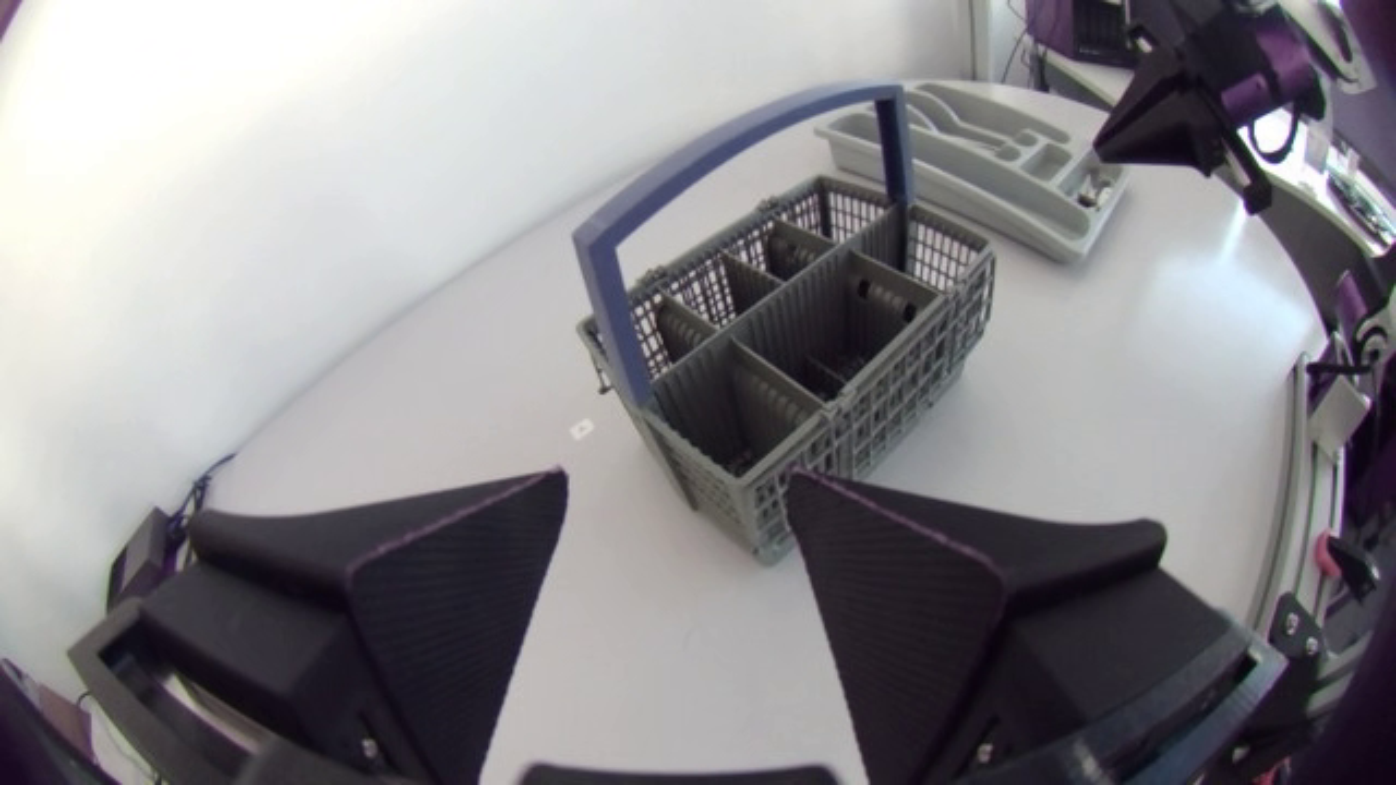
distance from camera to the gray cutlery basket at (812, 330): 11.7 inches
